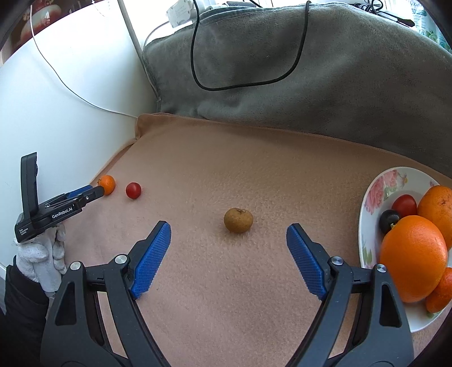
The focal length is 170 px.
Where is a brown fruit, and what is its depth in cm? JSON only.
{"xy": [237, 219], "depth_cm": 15.7}
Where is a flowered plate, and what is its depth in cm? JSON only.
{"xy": [371, 212], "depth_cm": 11.6}
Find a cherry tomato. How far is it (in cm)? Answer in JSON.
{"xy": [134, 189], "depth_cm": 23.4}
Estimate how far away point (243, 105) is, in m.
0.245
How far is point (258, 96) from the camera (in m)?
0.220
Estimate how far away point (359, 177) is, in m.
0.164
